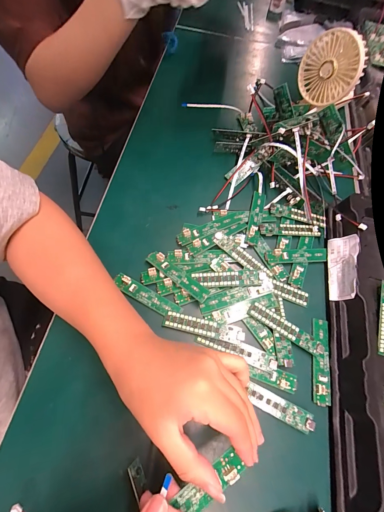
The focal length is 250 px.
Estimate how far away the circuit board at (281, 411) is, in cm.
23.7
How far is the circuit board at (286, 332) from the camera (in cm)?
26.7
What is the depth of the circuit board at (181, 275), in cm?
28.3
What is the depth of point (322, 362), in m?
0.26
